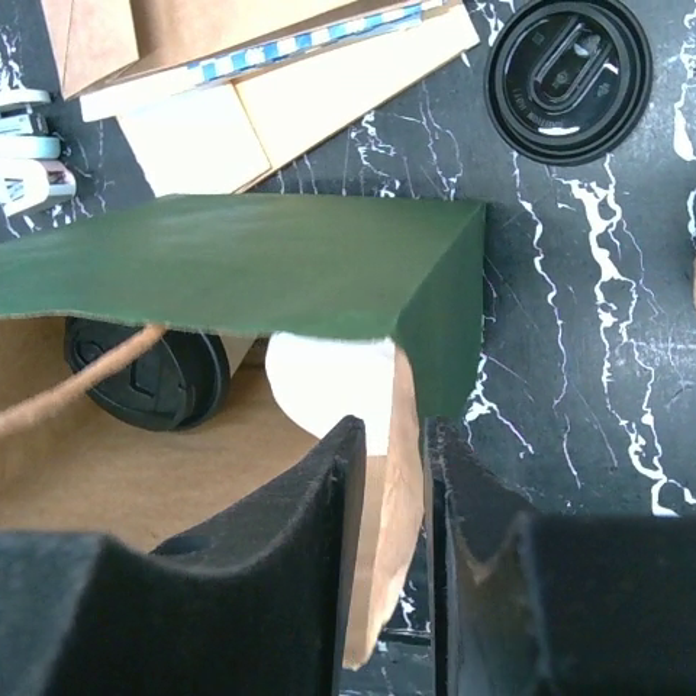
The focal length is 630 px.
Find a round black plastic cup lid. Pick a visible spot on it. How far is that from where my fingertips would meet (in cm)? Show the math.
Where the fingertips would meet: at (389, 429), depth ≈ 14.9 cm
Round black plastic cup lid: at (569, 76), depth ≈ 32.6 cm
Forward = object depth − fingertip depth = 32.6 − 14.9 = 17.7 cm
Right of the fingertips ≈ 8.4 cm
Down from the fingertips ≈ -16.3 cm
Straight-line distance = √(forward² + right² + down²) = √(17.7² + 8.4² + (-16.3)²) = 25.5 cm
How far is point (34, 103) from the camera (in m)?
0.48
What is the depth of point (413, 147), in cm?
39.8
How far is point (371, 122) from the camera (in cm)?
40.3
